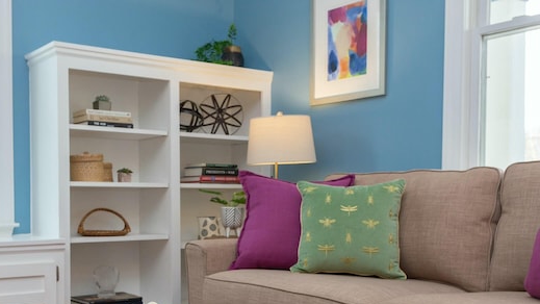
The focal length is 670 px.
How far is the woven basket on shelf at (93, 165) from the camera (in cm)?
349.8
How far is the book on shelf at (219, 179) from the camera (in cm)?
392.4
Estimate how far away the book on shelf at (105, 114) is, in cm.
353.9
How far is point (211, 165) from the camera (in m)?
3.98
